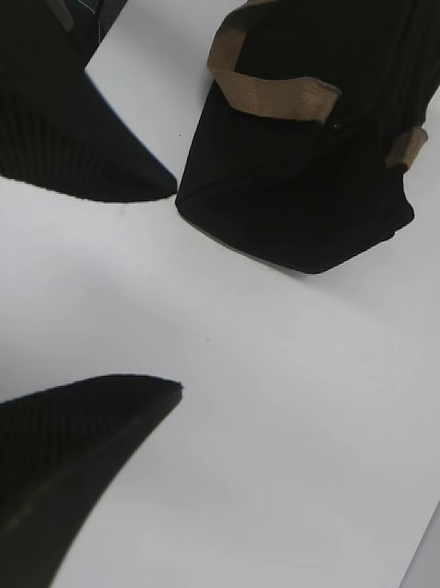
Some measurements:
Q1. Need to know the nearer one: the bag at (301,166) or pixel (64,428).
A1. pixel (64,428)

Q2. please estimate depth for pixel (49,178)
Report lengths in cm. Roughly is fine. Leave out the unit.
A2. 10

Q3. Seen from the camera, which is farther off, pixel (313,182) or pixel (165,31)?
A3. pixel (165,31)

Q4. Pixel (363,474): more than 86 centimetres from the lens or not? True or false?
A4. false

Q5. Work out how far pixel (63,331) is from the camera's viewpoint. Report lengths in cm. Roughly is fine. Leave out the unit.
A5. 39

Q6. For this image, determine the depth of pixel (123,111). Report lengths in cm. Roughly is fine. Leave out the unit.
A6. 40

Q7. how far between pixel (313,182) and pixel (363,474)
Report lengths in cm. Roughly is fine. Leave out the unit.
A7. 31

